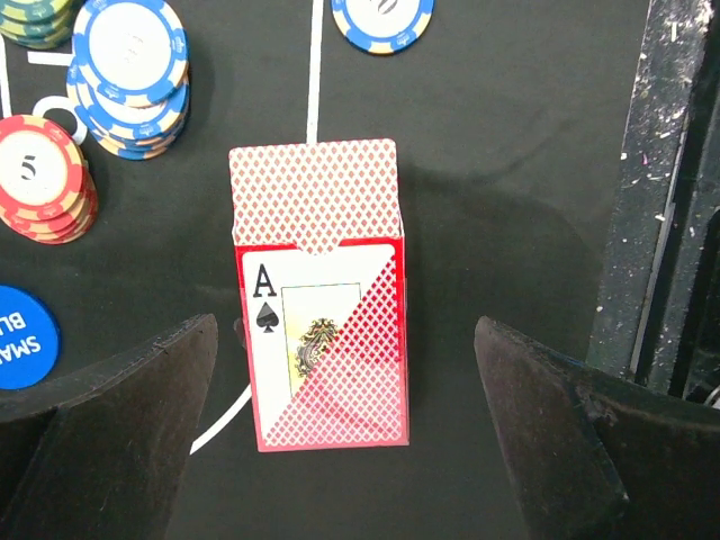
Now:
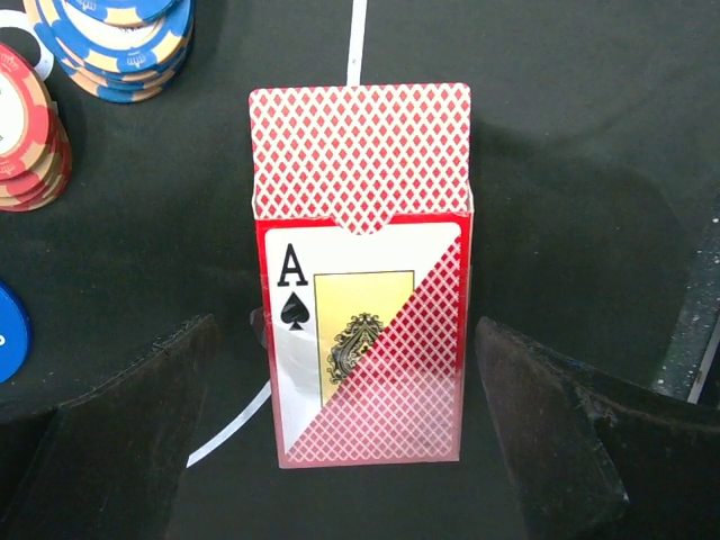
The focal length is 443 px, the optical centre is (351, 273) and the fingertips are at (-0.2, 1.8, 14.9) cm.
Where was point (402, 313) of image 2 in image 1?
[352, 318]
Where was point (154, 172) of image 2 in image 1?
[159, 211]
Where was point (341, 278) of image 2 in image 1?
[303, 290]
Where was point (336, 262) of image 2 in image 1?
[299, 277]
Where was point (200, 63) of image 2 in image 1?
[195, 129]
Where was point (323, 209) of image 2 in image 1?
[287, 236]
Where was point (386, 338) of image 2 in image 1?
[341, 338]
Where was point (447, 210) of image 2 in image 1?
[383, 235]
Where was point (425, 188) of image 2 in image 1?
[366, 218]
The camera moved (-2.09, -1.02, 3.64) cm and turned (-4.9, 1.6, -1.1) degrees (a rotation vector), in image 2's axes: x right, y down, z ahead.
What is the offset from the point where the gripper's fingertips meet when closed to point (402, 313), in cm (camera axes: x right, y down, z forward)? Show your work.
Match in image 1: (352, 318)
Lens distortion: small
Without the rotation = (352, 318) rotated by (4.9, -1.6, 1.1) degrees = (339, 280)
Shift in x = 339 - 402 = -63 px
Pixels from centre = 339 - 351 = -12 px
Depth = (focal length · move right - pixels from centre · move ahead) / shift = (443 · (-2.09) - (-12) · 3.64) / (-63) = (-925.87 - (-43.68)) / (-63) = -882.19 / (-63) = 14.0 cm
Right of the camera = (x - centre x) · depth / focal length = (402 - 351) · 14.0 / 443 = 1.6 cm
Down from the camera = (y - centre y) · depth / focal length = (313 - 273) · 14.0 / 443 = 1.3 cm
From the fingertips = (right, down, depth) - fingertips = (1.6, 1.3, 14.0) - (-0.2, 1.8, 14.9) = (1.8, -0.5, -0.9) cm
If I closed now, would that point be between the fingertips? maybe
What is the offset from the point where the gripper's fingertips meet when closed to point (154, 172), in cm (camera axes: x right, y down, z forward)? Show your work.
Match in image 1: (159, 211)
Lens distortion: small, but the shift is too small to rely on once the turn is undone
Estimated depth ≈ 14.6 cm
Right of the camera = (x - centre x) · depth / focal length = (154 - 351) · 14.6 / 443 = -6.5 cm
Down from the camera = (y - centre y) · depth / focal length = (172 - 273) · 14.6 / 443 = -3.3 cm
From the fingertips = (right, down, depth) - fingertips = (-6.5, -3.3, 14.6) - (-0.2, 1.8, 14.9) = (-6.3, -5.1, -0.3) cm
If I closed now, would that point be between the fingertips? no
